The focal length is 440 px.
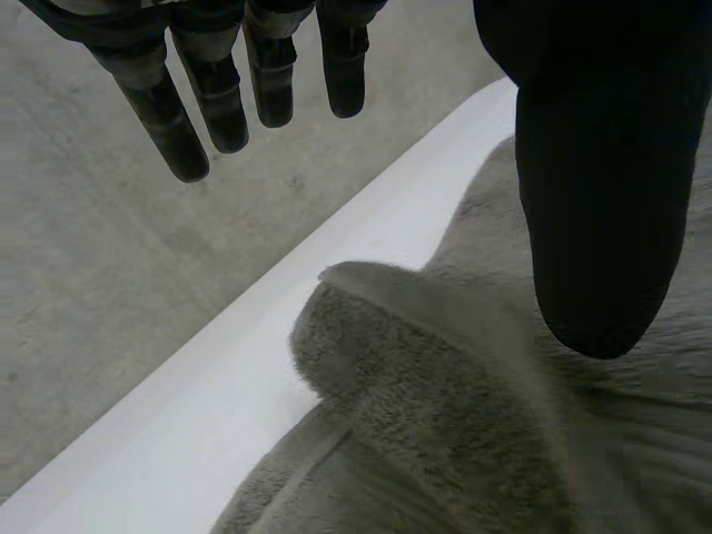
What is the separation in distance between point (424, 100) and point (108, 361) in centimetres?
65.0

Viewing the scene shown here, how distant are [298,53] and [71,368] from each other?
53.3cm

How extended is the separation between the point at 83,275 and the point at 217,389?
26.5cm

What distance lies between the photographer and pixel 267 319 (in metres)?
0.45

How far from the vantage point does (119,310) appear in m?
0.54

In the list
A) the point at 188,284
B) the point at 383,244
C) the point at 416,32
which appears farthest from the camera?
the point at 416,32

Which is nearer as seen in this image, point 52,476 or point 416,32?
point 52,476

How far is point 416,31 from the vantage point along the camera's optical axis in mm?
780

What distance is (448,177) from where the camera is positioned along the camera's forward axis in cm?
47.1

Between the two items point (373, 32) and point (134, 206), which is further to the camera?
point (373, 32)

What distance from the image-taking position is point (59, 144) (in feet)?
1.66

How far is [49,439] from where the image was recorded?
49.8 centimetres

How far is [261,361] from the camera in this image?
0.37 m

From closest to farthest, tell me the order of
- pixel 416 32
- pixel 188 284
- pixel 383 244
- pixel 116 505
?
pixel 116 505 < pixel 383 244 < pixel 188 284 < pixel 416 32

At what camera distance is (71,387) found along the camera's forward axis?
50.9cm

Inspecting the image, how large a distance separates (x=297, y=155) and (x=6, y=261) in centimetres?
38.6

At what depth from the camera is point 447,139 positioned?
646 millimetres

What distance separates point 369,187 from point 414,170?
0.364ft

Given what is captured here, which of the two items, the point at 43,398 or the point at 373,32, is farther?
the point at 373,32

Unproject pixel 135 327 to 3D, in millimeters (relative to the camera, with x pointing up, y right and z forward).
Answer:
(-71, -278, 545)

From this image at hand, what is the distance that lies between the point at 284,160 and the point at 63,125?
27.5 cm

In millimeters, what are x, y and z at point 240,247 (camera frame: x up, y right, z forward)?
(33, -163, 614)

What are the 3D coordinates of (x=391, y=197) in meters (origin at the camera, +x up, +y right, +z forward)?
(0.091, 0.042, 0.545)
